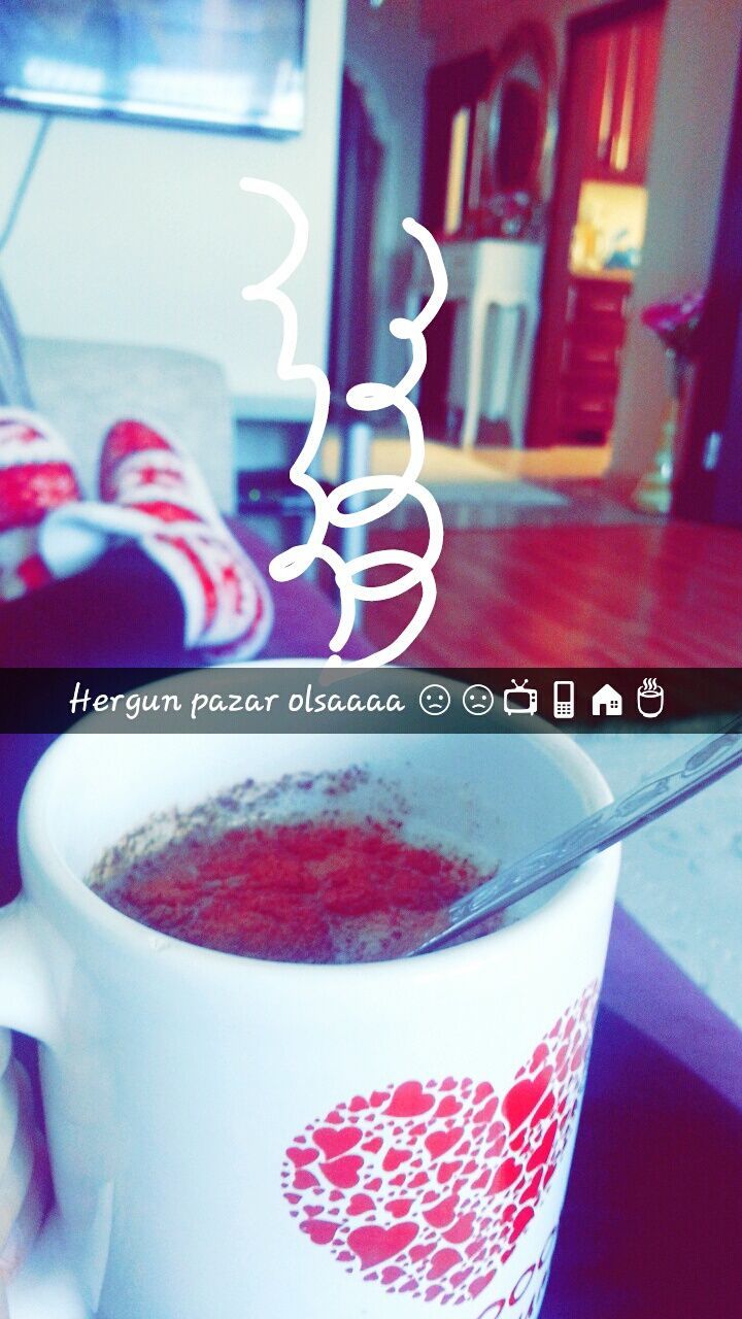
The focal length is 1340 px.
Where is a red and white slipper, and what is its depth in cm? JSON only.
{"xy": [168, 540], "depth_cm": 104.2}
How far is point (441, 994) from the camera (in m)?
0.582
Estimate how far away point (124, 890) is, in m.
0.655
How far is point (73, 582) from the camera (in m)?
1.034
